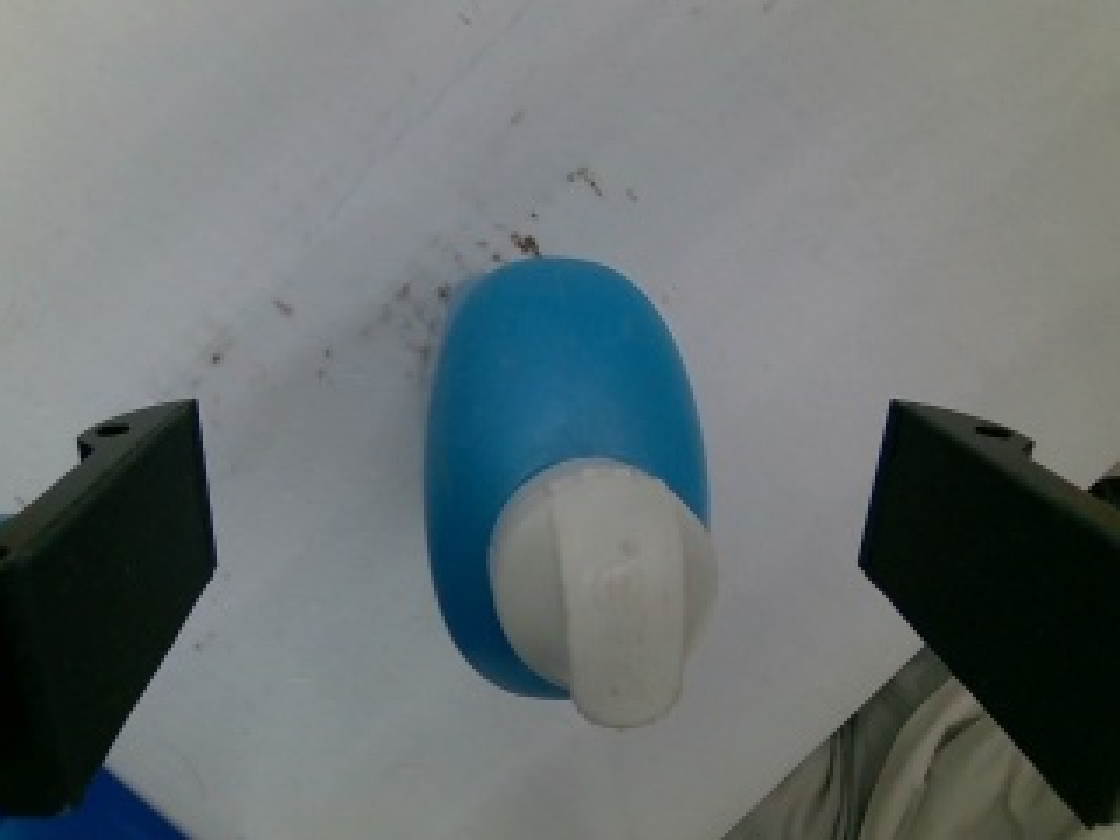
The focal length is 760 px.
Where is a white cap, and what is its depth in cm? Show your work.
Position in the image: (600, 547)
Opposite edges: (513, 503), (684, 652)
Size in the image = sqrt((684 - 513)^2 + (652 - 503)^2) = 227 px
Physical size ≈ 3.1 cm
Distance = focal length * physical size / size in the image = 760 * 3.1 / 227 = 10.4 cm
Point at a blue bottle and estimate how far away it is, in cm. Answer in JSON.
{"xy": [565, 460], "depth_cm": 11.7}
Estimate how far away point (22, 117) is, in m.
0.263
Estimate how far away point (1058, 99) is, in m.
0.290
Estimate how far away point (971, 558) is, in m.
0.086
